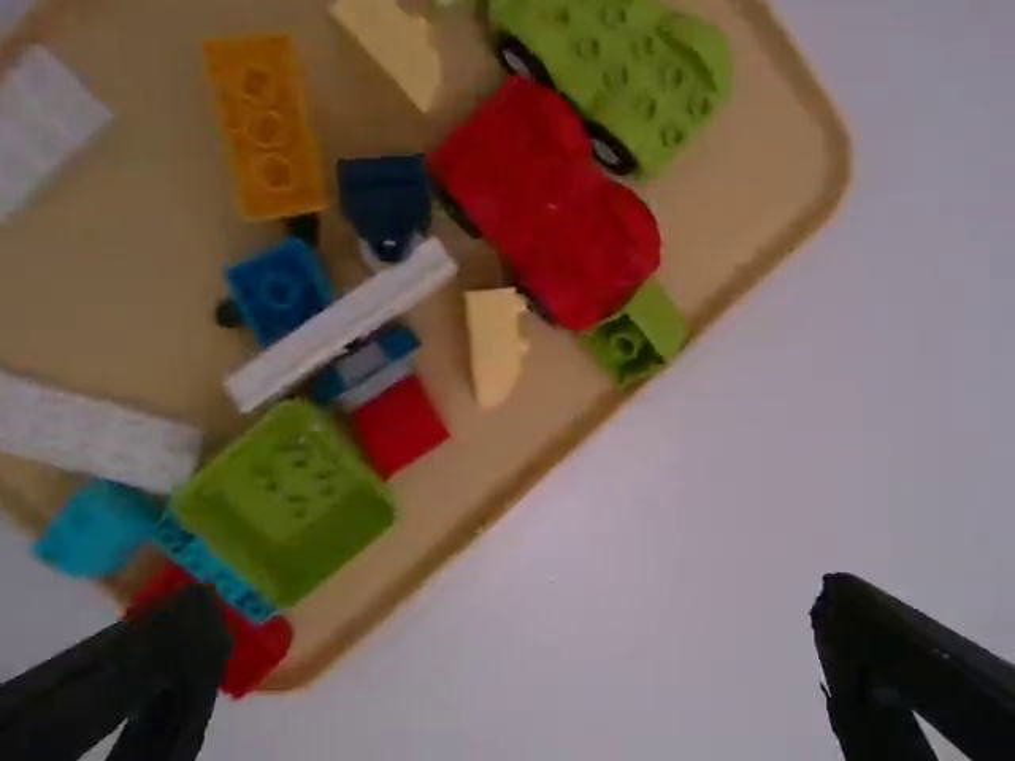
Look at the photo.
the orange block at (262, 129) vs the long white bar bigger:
long white bar
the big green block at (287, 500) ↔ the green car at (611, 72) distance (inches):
8.3
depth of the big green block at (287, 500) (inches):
9.6
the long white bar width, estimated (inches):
0.7
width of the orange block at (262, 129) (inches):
1.2
